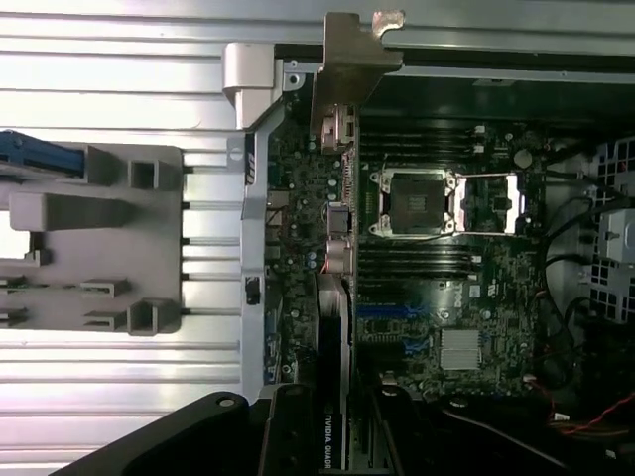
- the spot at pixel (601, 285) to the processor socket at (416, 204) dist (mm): 223
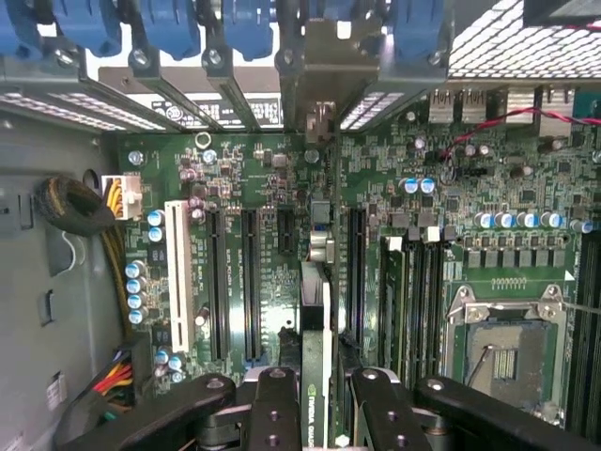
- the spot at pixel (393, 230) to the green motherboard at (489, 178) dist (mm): 64
